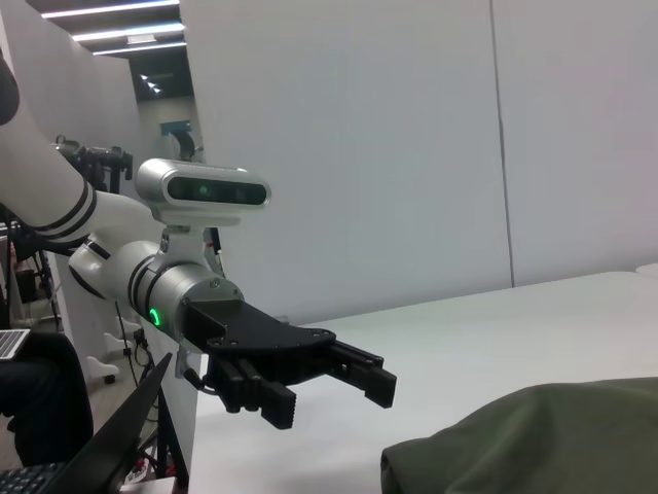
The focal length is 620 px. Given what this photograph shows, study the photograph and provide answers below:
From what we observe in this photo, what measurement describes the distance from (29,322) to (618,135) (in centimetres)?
443.3

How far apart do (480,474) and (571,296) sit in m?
0.473

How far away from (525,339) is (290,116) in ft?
1.297

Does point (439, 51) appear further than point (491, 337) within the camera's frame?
Yes

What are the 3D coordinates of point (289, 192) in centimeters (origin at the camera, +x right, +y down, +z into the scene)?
(-6.1, -7.4, 81.8)

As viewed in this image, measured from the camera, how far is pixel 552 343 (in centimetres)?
64.5

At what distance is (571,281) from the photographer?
0.876m

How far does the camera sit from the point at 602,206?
0.894 metres

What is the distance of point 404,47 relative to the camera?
2.656ft

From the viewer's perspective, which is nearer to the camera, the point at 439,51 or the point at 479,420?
the point at 479,420

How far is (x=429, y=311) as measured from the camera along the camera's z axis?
820mm

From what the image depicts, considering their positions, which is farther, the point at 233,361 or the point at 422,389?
the point at 422,389

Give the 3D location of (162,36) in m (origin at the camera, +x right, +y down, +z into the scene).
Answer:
(-1.313, -1.618, 4.777)

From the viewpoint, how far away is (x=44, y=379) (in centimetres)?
168.9

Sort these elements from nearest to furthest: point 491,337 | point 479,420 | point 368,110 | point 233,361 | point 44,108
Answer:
point 233,361, point 479,420, point 491,337, point 368,110, point 44,108

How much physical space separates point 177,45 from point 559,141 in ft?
14.607

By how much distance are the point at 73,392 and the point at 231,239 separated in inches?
48.43

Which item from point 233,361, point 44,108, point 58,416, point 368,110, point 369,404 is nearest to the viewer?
point 233,361

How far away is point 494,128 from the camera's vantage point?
855 mm

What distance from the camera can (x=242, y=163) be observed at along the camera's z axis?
799mm

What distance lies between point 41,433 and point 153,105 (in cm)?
358.5

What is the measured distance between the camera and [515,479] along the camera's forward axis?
1.266ft

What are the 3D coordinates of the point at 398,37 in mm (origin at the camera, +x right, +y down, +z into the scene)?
(81, -272, 805)
